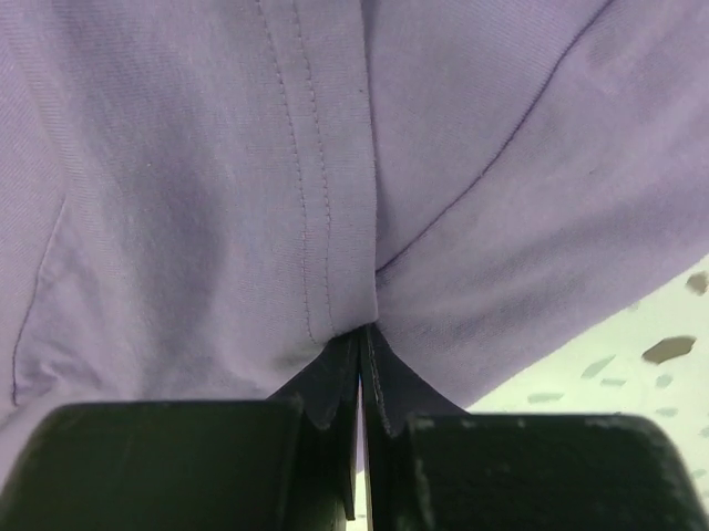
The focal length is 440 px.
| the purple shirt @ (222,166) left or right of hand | left |
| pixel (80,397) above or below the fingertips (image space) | below |
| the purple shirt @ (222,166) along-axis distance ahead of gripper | 1.1cm |
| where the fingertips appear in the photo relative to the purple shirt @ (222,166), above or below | below |
